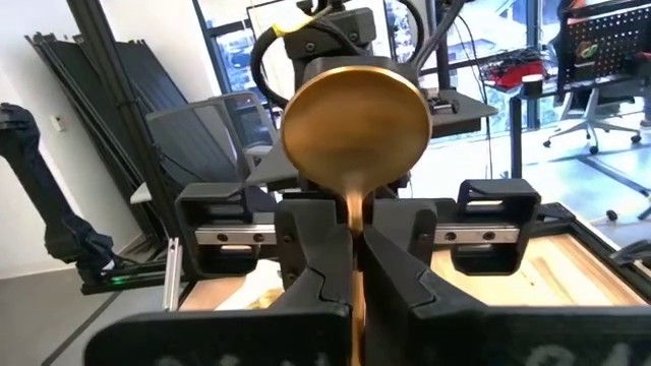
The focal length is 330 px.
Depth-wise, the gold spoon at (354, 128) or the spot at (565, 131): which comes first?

the gold spoon at (354, 128)

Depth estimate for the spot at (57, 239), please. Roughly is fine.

about 0.7 m

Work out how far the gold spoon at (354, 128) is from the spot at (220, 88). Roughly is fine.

about 3.6 m

